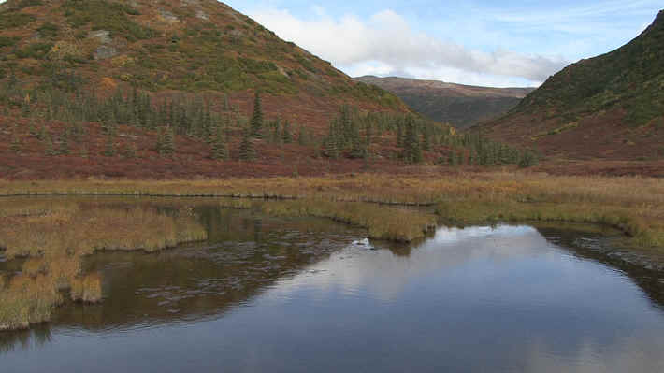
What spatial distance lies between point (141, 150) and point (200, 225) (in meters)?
42.4

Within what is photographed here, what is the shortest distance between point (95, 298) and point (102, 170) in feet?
139

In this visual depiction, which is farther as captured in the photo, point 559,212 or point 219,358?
point 559,212

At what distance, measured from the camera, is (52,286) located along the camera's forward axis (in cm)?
1472

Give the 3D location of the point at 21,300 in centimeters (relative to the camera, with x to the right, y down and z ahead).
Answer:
(-870, 320, 1338)

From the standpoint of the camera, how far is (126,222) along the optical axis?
81.4 feet

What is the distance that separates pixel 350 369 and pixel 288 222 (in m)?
19.7

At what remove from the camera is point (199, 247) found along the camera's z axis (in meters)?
22.8

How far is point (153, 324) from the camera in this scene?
13.4m

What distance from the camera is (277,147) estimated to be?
77.9 metres

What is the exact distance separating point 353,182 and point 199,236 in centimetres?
2619

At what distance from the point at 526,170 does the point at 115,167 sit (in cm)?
5277

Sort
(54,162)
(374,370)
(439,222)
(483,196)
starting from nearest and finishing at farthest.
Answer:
(374,370)
(439,222)
(483,196)
(54,162)

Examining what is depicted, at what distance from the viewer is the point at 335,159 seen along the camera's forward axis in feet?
245

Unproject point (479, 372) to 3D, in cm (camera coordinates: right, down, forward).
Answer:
(338, 426, 1092)

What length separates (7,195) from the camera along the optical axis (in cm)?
4078

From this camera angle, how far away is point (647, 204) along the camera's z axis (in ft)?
105

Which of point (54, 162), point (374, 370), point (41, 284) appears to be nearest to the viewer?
point (374, 370)

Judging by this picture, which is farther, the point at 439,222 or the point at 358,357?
the point at 439,222

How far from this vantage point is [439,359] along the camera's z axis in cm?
1157

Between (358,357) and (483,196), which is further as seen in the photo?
(483,196)

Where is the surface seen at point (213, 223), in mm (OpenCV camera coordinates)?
(-7276, 2301, 29312)

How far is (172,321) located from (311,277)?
605 cm
